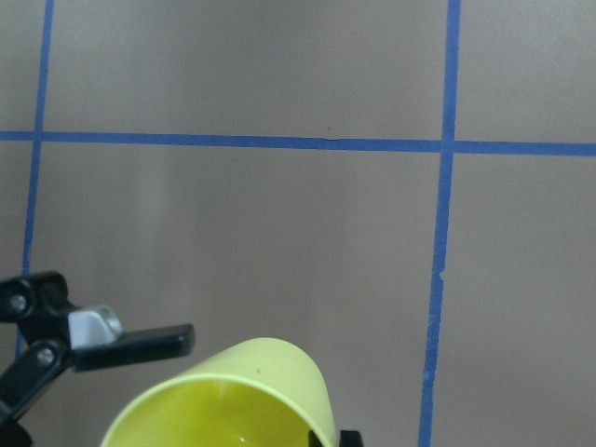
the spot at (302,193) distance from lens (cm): 37.0
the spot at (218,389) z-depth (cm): 21.3
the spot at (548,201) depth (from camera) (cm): 32.8
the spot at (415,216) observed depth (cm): 34.9
